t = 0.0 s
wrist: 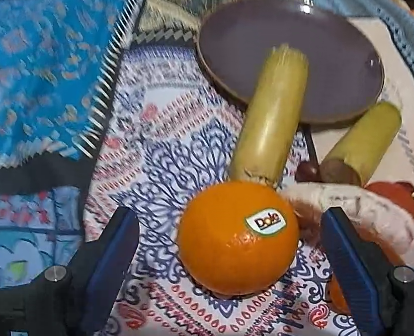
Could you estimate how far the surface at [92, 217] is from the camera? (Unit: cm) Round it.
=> It's about 17 centimetres away.
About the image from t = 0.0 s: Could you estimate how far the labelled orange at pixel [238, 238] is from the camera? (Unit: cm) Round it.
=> I'd estimate 14 centimetres.
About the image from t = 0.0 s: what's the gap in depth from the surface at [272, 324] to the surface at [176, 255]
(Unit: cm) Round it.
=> 3 centimetres more distance.
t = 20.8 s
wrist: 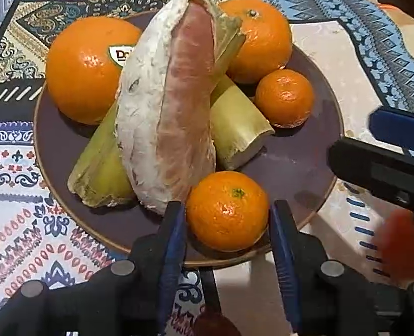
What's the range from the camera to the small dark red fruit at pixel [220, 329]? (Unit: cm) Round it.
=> Close to 13 centimetres.
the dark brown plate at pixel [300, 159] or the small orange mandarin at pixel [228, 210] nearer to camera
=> The small orange mandarin is the nearer one.
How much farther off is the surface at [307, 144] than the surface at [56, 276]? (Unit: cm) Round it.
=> 5 centimetres more distance.
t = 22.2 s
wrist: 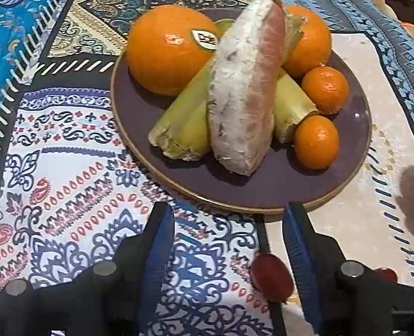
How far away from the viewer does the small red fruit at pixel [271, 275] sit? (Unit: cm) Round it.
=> Estimated at 15 centimetres.
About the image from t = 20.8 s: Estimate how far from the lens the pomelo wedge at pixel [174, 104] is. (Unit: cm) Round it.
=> I'd estimate 11 centimetres.
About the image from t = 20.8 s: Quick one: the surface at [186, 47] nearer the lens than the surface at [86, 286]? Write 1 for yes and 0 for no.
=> 0
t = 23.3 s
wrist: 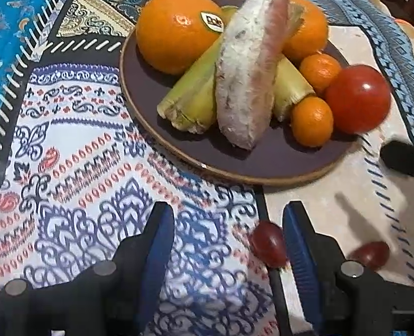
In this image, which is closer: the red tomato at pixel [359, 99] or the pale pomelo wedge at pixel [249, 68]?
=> Should be the pale pomelo wedge.
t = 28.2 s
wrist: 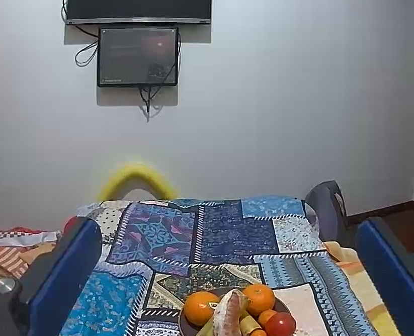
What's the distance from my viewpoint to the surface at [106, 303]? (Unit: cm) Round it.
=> Its depth is about 52 centimetres.
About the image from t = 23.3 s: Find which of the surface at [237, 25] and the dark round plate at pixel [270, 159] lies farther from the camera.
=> The dark round plate at pixel [270, 159], it's more distant.
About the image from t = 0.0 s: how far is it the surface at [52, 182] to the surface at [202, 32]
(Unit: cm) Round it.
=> Around 20 centimetres, point to point.
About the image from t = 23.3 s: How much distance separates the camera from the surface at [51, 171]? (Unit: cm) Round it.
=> Depth: 17 centimetres.
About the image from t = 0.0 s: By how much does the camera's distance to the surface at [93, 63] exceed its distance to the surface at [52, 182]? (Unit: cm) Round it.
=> Approximately 8 centimetres.
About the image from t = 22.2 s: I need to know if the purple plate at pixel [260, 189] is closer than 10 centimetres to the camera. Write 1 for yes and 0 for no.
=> 0
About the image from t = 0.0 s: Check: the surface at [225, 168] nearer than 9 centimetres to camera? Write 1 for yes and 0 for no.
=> 0
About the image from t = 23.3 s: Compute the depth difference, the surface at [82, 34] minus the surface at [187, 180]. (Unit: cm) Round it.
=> Approximately 4 centimetres.
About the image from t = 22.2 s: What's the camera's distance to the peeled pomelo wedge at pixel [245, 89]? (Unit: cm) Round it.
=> About 14 centimetres from the camera.
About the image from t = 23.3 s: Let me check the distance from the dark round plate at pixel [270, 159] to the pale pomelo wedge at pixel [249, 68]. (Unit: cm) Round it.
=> It's about 7 centimetres.
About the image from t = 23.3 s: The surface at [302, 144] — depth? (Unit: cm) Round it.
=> Maybe 21 centimetres.
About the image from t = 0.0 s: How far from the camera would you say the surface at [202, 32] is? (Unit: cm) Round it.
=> 29 centimetres, roughly.
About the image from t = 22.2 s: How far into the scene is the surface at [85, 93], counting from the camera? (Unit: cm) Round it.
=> It's about 20 centimetres away.
